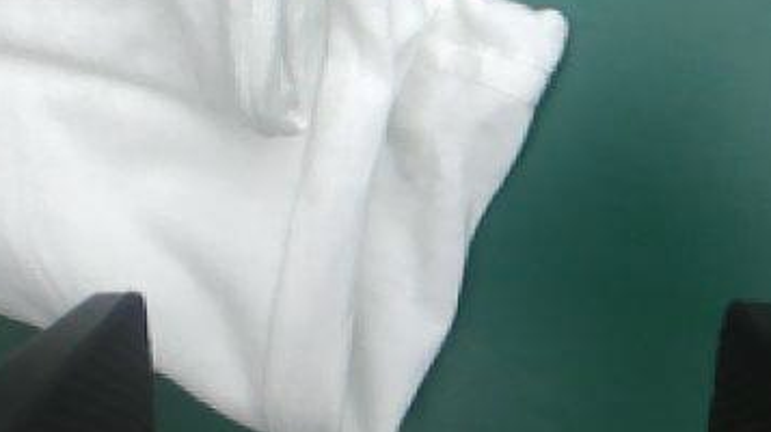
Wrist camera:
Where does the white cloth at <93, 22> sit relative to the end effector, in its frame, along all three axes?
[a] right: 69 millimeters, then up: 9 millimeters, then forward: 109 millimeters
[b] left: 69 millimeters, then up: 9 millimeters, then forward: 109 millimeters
[b] left: 69 millimeters, then up: 9 millimeters, then forward: 109 millimeters
